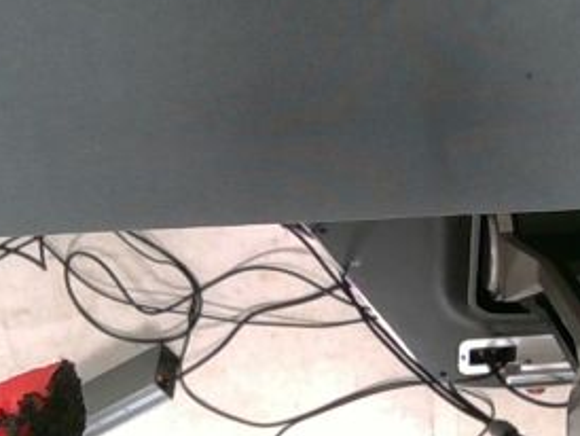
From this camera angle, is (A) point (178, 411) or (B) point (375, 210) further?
(A) point (178, 411)

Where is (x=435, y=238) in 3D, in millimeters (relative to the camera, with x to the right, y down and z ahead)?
(160, 22, 896)

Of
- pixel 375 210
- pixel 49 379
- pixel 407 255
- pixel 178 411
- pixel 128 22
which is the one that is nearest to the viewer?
pixel 49 379

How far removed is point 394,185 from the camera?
0.739ft

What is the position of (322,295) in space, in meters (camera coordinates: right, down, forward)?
(0.055, 0.125, 1.336)

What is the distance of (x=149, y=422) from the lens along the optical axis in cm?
150.4

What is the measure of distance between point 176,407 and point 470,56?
4.443 feet

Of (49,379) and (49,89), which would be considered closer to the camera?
(49,379)

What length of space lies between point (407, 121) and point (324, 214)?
0.036 metres

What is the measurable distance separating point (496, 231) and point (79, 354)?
0.815 meters

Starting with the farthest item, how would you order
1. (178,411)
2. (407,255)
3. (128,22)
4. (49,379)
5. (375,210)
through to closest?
1. (178,411)
2. (407,255)
3. (375,210)
4. (128,22)
5. (49,379)

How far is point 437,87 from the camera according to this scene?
0.209 meters

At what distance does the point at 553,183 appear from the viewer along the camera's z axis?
224mm

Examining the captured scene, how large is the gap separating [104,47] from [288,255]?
1095 mm

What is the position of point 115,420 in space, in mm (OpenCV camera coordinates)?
(-287, 336, 1393)

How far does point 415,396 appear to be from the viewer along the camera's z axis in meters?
1.457

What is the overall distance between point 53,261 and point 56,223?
110.9 centimetres

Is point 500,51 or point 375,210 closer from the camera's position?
point 500,51

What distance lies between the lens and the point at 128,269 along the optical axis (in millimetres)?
1314

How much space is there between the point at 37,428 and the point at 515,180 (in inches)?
6.59

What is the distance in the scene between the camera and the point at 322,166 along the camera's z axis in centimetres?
22.2

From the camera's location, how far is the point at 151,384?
1.361 meters

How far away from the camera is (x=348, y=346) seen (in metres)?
1.396
